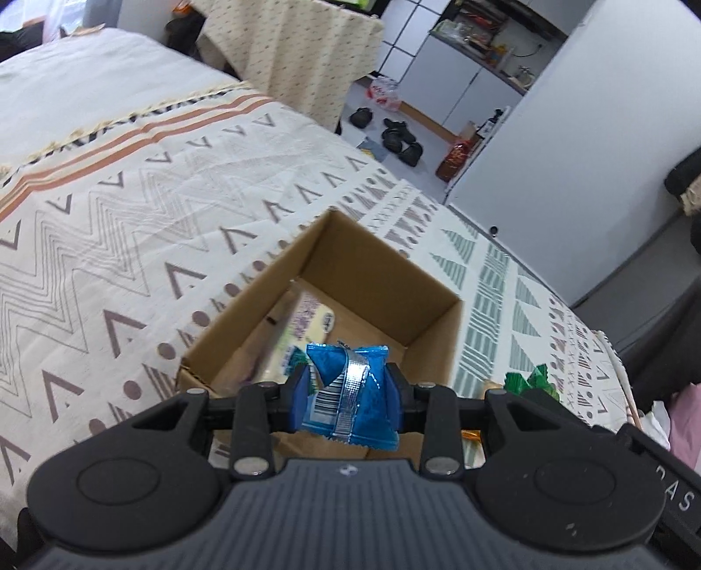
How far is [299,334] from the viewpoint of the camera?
0.254m

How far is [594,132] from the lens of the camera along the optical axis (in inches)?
37.96

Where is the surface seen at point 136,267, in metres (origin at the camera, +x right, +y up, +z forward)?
(-0.200, 0.024, 0.263)

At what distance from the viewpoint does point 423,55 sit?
195.6 cm

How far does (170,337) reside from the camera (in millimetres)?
242

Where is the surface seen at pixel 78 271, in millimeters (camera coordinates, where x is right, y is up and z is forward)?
(-252, 20, 229)

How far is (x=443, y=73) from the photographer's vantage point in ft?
6.502

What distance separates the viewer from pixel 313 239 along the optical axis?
0.933 feet

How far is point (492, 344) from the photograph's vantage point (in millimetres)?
420

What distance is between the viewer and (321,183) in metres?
0.489

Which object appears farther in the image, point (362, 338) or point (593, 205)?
point (593, 205)

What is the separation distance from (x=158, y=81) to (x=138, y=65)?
0.136 m

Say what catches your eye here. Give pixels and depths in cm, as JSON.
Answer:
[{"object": "blue packet", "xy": [350, 394], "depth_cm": 13.4}, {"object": "bed", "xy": [131, 209], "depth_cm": 29.8}, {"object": "open cardboard box", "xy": [434, 336], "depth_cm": 28.7}]

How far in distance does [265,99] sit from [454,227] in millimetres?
451

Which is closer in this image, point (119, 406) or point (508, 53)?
point (119, 406)

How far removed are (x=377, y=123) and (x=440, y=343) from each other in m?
1.957

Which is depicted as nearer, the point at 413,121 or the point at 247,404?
the point at 247,404

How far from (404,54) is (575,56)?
6.487ft
